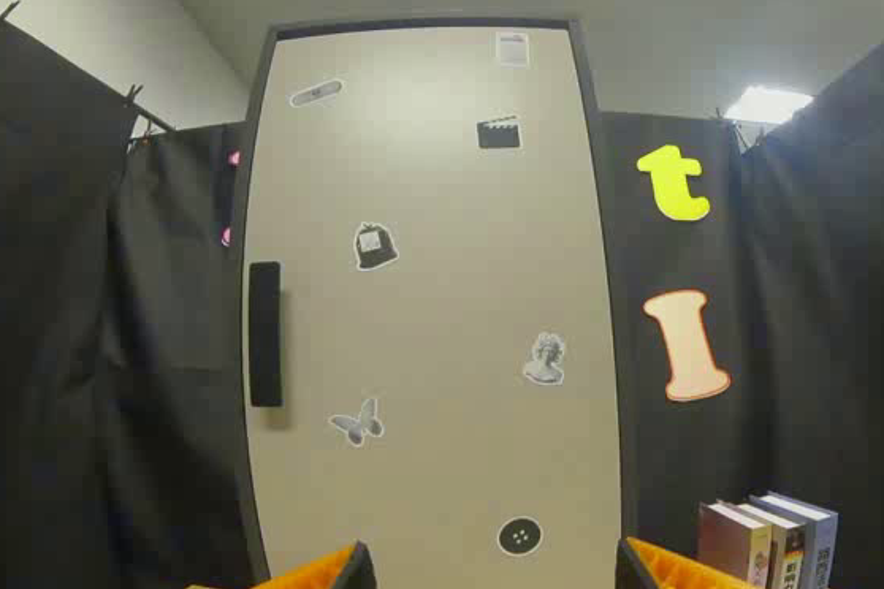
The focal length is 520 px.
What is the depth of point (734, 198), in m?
1.240
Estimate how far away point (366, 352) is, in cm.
45.2
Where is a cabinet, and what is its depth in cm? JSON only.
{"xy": [433, 342], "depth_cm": 46.0}
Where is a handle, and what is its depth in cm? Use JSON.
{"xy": [263, 334], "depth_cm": 43.0}
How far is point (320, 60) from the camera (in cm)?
48.0
